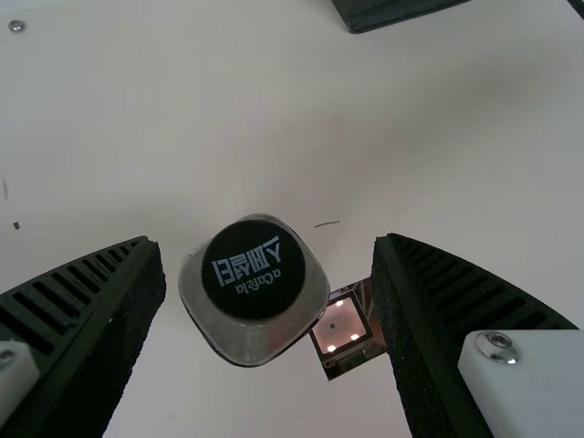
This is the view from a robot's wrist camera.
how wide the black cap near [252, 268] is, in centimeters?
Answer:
3.8 centimeters
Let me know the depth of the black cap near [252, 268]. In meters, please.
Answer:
0.132 meters
